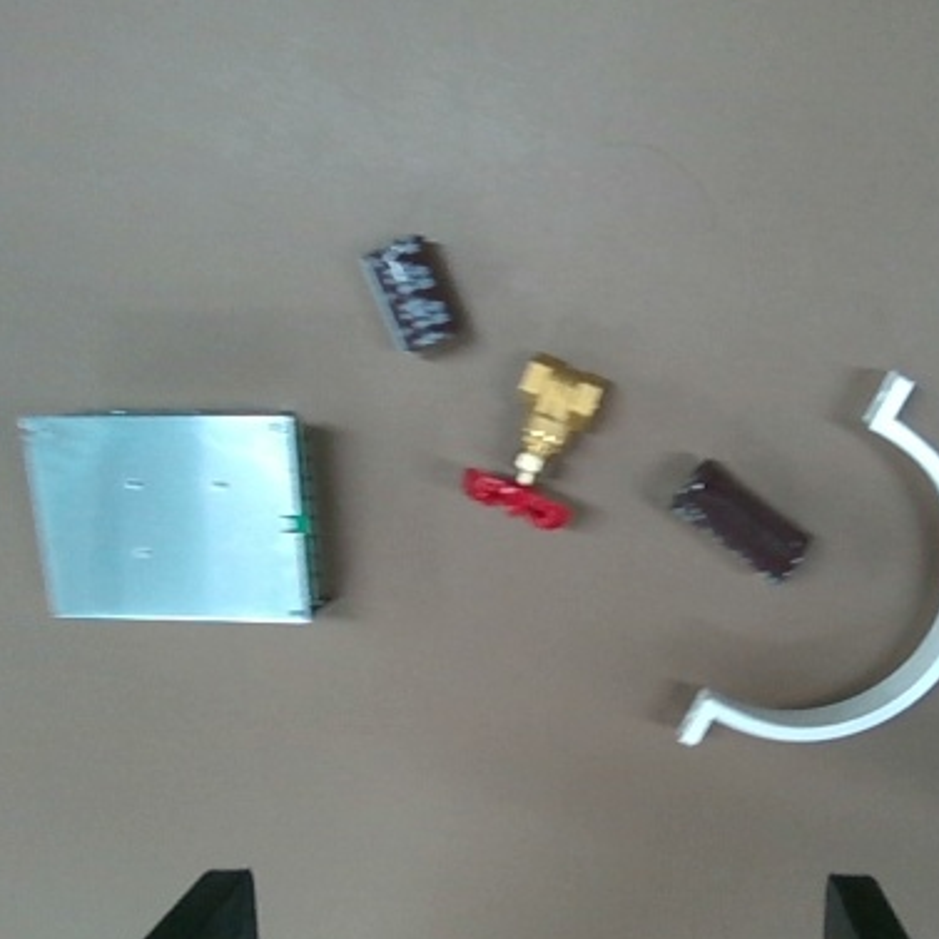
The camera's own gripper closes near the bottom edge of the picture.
The forward distance from the fingertips along the gripper's pointing direction to the dark brown cylinder at [740, 516] is 11.3 inches.
Pointing the TCP at the dark brown cylinder at [740, 516] means moving it in the image up.
The lateral correction needed for the dark brown cylinder at [740, 516] is to the right.
